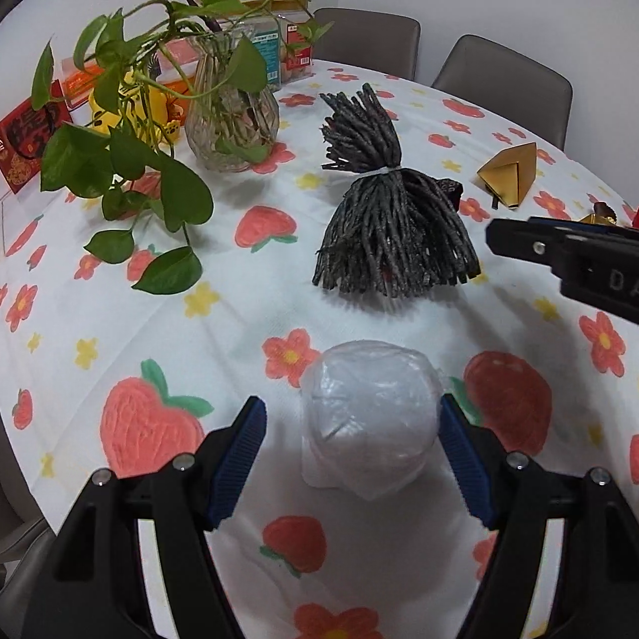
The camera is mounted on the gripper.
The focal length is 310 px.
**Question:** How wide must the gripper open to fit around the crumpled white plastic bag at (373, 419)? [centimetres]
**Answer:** 4.9 centimetres

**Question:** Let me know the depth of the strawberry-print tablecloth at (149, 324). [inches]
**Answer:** 7.0 inches

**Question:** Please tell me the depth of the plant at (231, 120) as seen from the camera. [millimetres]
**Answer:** 216 millimetres

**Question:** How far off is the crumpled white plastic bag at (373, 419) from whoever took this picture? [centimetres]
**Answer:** 9.9 centimetres

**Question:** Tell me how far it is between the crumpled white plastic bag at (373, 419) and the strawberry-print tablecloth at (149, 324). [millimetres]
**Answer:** 169 millimetres

